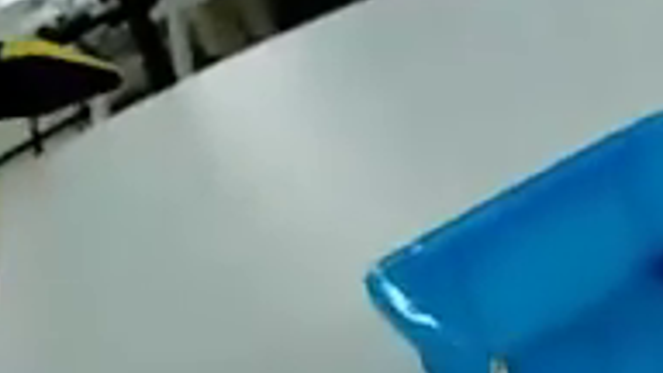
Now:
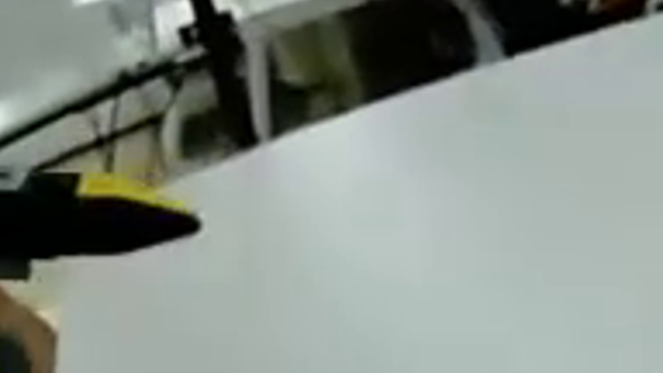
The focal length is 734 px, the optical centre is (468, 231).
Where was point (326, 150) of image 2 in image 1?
[246, 74]
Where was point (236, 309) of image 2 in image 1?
[165, 210]
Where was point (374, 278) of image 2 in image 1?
[298, 160]
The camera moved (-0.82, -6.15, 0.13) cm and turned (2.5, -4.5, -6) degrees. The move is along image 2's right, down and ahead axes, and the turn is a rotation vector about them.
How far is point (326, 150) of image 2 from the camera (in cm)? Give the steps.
Match in image 1: (246, 74)
Lens distortion: too large to triangulate
Depth by eye ≈ 68.7 cm
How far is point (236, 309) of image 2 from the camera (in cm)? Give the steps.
Match in image 1: (165, 210)
Lens distortion: too large to triangulate
Depth by eye ≈ 44.8 cm
